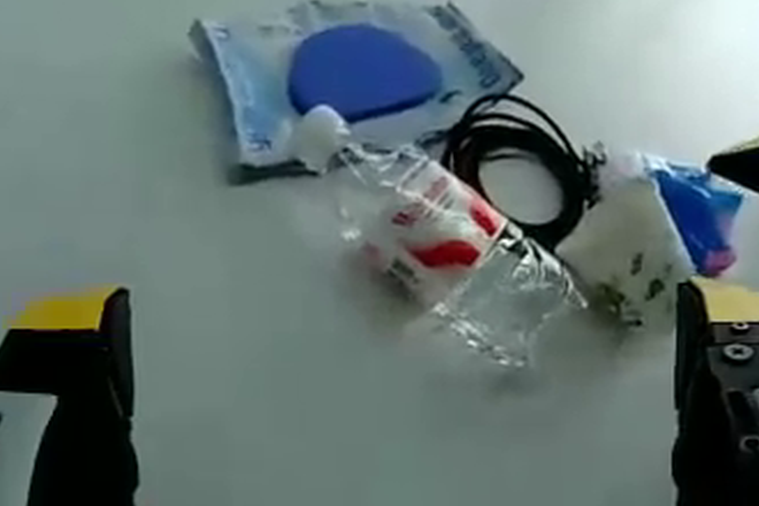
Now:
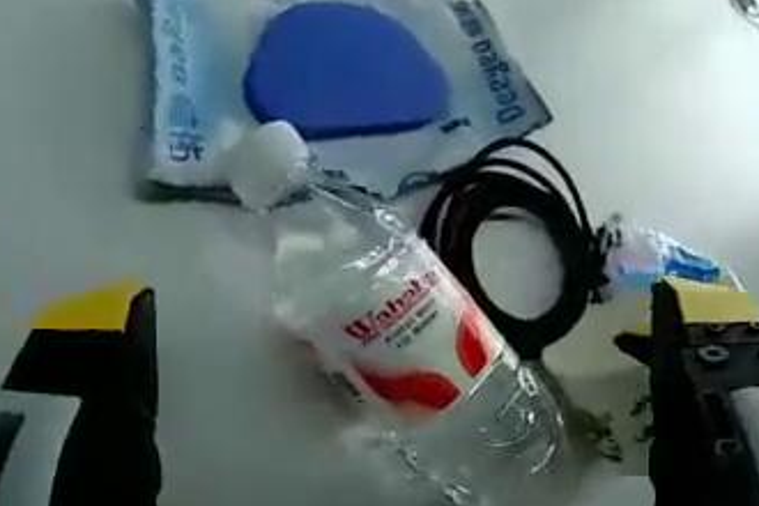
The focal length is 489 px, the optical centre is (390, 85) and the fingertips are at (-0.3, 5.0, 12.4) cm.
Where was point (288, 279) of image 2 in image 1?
[351, 215]
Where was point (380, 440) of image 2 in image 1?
[439, 321]
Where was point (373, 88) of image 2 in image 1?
[381, 81]
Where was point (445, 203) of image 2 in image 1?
[450, 156]
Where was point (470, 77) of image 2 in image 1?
[455, 60]
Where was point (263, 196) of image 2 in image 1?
[324, 161]
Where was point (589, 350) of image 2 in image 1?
[590, 232]
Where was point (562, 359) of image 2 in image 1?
[570, 244]
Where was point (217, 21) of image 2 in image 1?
[259, 55]
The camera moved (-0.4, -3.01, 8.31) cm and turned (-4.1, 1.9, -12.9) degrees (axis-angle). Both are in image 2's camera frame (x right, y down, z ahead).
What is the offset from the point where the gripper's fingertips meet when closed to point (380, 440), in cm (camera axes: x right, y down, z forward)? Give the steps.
Match in image 1: (439, 321)
Lens distortion: too large to triangulate
Depth ~ 15.9 cm
Right of the camera ~ -0.4 cm
Down from the camera ~ 14.3 cm
From the fingertips = (right, down, depth) - fingertips = (-0.4, 14.3, 15.9) - (-0.3, 5.0, 12.4) = (-0.1, 9.3, 3.5) cm
Would closing now pinch that exact spot? no
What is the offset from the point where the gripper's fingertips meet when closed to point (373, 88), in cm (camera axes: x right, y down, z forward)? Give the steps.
Match in image 1: (381, 81)
Lens distortion: small
Corrected for the turn = (381, 81) rotated by (4.1, -1.9, 12.9) degrees = (370, 42)
Disparity in y = 42 - 88 = -46 px
Pixels from centre = 42 - 85 = -43 px
Depth = (focal length * move down - pixels from centre * move ahead) / disparity = (489 * (-3.01) - (-43) * 8.31) / (-46) = (-1471.89 - (-357.33)) / (-46) = -1114.56 / (-46) = 24.2 cm
Right of the camera = (x - centre x) * depth / focal length = (373 - 390) * 24.2 / 489 = -0.8 cm
Down from the camera = (y - centre y) * depth / focal length = (88 - 85) * 24.2 / 489 = 0.1 cm
From the fingertips = (right, down, depth) - fingertips = (-0.8, 0.1, 24.2) - (-0.3, 5.0, 12.4) = (-0.5, -4.9, 11.8) cm
Would closing now pinch that exact spot? no
